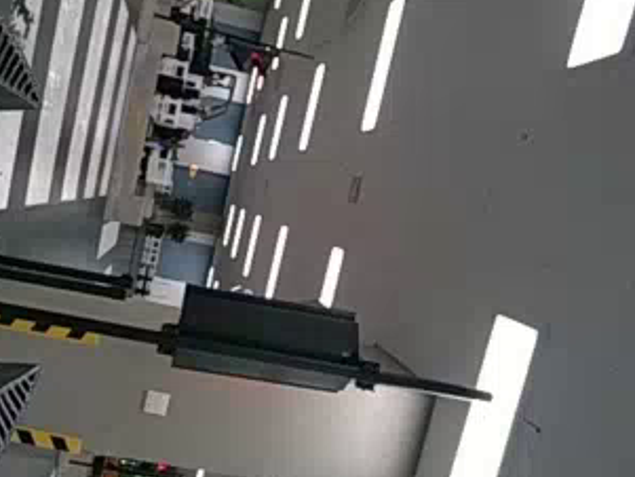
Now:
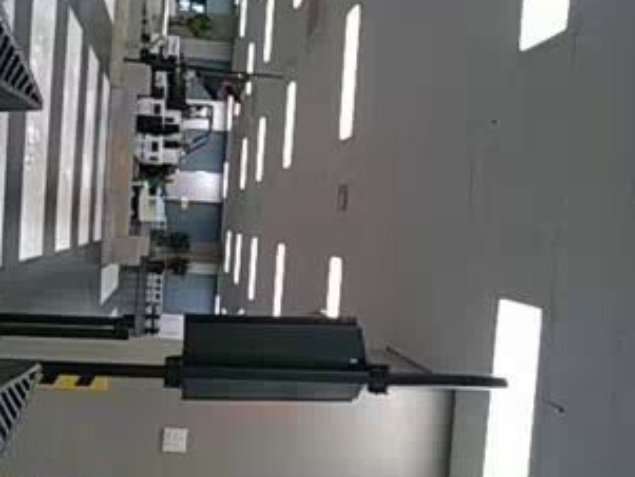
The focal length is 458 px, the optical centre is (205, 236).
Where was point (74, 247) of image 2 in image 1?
[79, 200]
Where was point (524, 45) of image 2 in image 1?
[572, 62]
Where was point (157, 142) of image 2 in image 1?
[175, 105]
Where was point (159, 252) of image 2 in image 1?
[161, 215]
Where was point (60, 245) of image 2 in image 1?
[66, 196]
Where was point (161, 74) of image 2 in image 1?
[189, 36]
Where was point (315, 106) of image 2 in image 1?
[341, 92]
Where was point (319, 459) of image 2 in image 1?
[293, 441]
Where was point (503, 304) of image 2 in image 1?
[499, 321]
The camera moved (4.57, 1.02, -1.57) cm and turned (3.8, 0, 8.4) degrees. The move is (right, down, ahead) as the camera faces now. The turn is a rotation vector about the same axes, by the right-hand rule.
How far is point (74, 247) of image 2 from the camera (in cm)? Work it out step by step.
Match in image 1: (79, 200)
Lens distortion: small
Without the rotation = (79, 200) rotated by (-3.8, 0, -8.4) degrees = (78, 249)
Disparity in x = 78 - 74 = 4 px, too small to triangulate
Estimated depth ≈ 493.7 cm
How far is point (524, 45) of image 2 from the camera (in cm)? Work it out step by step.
Match in image 1: (572, 62)
Lens distortion: small
Without the rotation = (572, 62) rotated by (-3.8, 0, -8.4) degrees = (536, 46)
Disparity in x = 536 - 524 = 12 px
Pixels from centre = 536 - 205 = 331 px
Depth = (focal length * move right - pixels from centre * move ahead) / disparity = (458 * 4.57 - 331 * (-1.57)) / 12 = (2093.06 - (-519.67)) / 12 = 2612.73 / 12 = 217.7 cm
